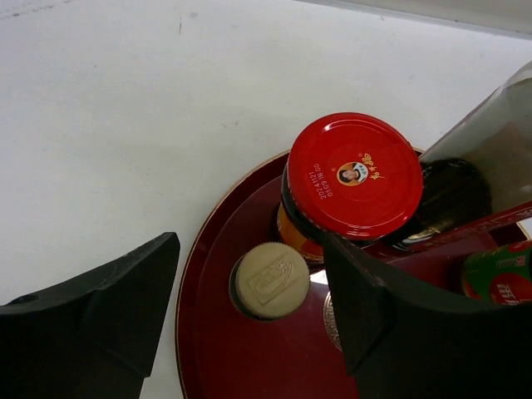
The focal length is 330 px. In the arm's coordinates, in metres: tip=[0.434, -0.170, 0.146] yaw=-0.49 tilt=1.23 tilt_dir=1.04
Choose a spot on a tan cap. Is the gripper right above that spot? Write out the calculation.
Tan cap: at (272, 278)
Where the gripper would land: (240, 277)
Offset right in the picture: about 0.007 m
Offset up in the picture: about -0.020 m
Picture right, in the arm's axes = (cos(yaw), sin(yaw)) = (cos(-0.49), sin(-0.49)) = (0.882, -0.471)
Picture up, in the arm's axes = (-sin(yaw), cos(yaw)) = (0.471, 0.882)
Move = offset right * picture right + offset up * picture up = 0.007 * (0.882, -0.471) + (-0.020) * (0.471, 0.882) = (-0.003, -0.021) m
New position = tip + move = (0.434, -0.170) + (-0.003, -0.021) = (0.431, -0.191) m
Length of the move = sqrt((-0.003)^2 + (-0.021)^2) = 0.021 m
Lined up (within 0.02 m)? 0.021 >= 0.02, so no
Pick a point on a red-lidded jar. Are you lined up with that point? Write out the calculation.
Red-lidded jar: at (353, 180)
Where the gripper would land: (240, 277)
Offset right in the picture: about 0.048 m
Offset up in the picture: about 0.028 m
Picture right, in the arm's axes = (cos(yaw), sin(yaw)) = (cos(-0.49), sin(-0.49)) = (0.882, -0.471)
Picture up, in the arm's axes = (-sin(yaw), cos(yaw)) = (0.471, 0.882)
Move = offset right * picture right + offset up * picture up = 0.048 * (0.882, -0.471) + 0.028 * (0.471, 0.882) = (0.056, 0.002) m
New position = tip + move = (0.434, -0.170) + (0.056, 0.002) = (0.490, -0.168) m
Length of the move = sqrt(0.056^2 + 0.002^2) = 0.056 m
Lined up (within 0.02 m)? 0.056 >= 0.02, so no
